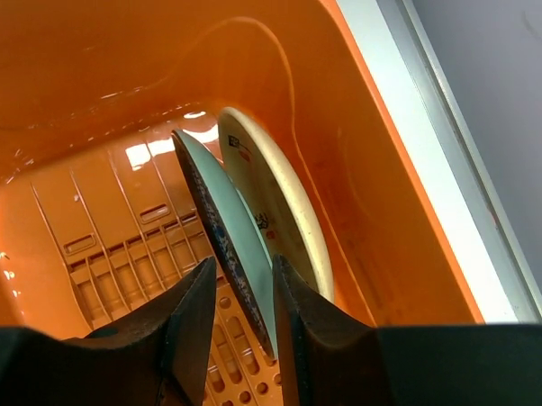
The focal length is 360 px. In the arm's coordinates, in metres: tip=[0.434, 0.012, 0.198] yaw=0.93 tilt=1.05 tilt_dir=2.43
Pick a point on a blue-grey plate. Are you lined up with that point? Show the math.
Blue-grey plate: at (237, 230)
Where the gripper would land if lowered straight down: (243, 264)
Gap right in the picture ≈ -0.003 m
Gap up in the picture ≈ 0.015 m
Picture right, in the arm's axes = (cos(yaw), sin(yaw)) = (cos(0.93), sin(0.93)) = (0.598, 0.802)
Picture up, in the arm's axes = (-sin(yaw), cos(yaw)) = (-0.802, 0.598)
Move = gap right × picture right + gap up × picture up = -0.003 × (0.598, 0.802) + 0.015 × (-0.802, 0.598) = (-0.014, 0.007) m
New position = tip + move = (0.434, 0.012) + (-0.014, 0.007) = (0.420, 0.019) m
Distance to move = √((-0.014)² + 0.007²) = 0.016 m
Lined up (within 0.02 m)? 0.016 < 0.02, so yes
